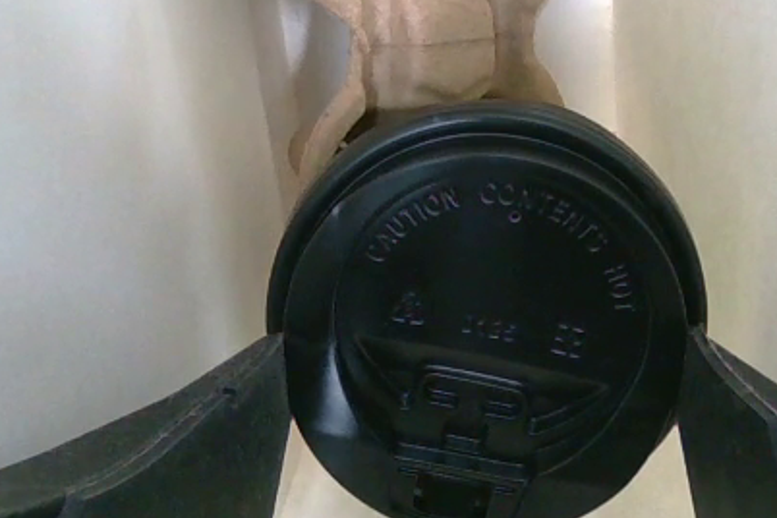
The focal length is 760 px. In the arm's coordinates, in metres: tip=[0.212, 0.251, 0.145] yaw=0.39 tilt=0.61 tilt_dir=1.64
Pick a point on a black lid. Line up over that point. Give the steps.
Black lid: pixel (486, 285)
Where the gripper would land: (486, 353)
Error right in the image ≈ 0.000 m
Error up in the image ≈ 0.014 m
Image right, in the arm's axes = (cos(yaw), sin(yaw)) = (cos(0.39), sin(0.39)) = (0.925, 0.380)
Image up, in the arm's axes = (-sin(yaw), cos(yaw)) = (-0.380, 0.925)
Move = error right · image right + error up · image up = 0.000 · (0.925, 0.380) + 0.014 · (-0.380, 0.925) = (-0.005, 0.013) m
Goal = tip + move = (0.212, 0.251) + (-0.005, 0.013) = (0.207, 0.264) m
Distance to move = √((-0.005)² + 0.013²) = 0.014 m
Lined up before the move (within 0.02 m)? 0.014 < 0.02, so yes
